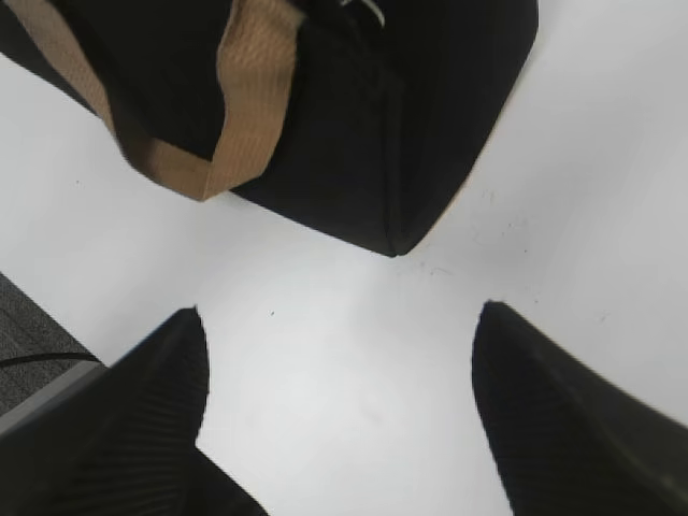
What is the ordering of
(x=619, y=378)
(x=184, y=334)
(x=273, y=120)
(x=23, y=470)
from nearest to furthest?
(x=23, y=470)
(x=184, y=334)
(x=273, y=120)
(x=619, y=378)

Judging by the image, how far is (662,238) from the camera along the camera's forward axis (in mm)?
289

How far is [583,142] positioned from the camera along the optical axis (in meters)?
0.301

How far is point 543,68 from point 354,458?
0.258 m

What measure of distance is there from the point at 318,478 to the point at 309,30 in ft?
0.903

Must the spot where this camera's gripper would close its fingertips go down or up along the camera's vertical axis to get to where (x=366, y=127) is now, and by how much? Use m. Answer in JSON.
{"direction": "up", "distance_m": 0.064}

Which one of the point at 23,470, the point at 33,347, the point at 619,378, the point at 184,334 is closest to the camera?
the point at 23,470

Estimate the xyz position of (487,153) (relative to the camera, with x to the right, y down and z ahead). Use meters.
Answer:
(0.084, -0.051, 0.314)

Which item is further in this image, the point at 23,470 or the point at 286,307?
the point at 286,307

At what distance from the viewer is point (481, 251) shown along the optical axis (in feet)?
1.024

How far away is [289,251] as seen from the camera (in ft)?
1.117

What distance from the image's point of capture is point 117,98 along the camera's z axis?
260 millimetres

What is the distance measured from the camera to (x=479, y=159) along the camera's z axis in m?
0.315

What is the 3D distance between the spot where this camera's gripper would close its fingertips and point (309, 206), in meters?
0.151

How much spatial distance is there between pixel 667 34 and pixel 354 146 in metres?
0.214

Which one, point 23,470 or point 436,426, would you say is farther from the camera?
point 436,426

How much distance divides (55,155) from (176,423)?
33.7 centimetres

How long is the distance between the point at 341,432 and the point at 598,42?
0.901 ft

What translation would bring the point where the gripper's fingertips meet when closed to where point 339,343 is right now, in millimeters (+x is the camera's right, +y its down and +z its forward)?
(-3, 41, 210)

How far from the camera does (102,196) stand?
0.369 meters

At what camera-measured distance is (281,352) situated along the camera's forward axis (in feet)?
1.115

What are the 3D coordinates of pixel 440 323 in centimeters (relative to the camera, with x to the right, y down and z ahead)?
(5.6, 5.1, 31.6)

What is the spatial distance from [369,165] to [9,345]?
141.0cm

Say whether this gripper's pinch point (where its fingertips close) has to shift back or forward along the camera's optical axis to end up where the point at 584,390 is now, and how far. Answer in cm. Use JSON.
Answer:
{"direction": "back", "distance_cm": 3.8}

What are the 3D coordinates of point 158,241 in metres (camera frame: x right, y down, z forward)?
(-0.128, 0.002, 0.360)

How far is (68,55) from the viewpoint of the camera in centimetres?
23.8

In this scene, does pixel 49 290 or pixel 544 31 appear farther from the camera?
pixel 49 290
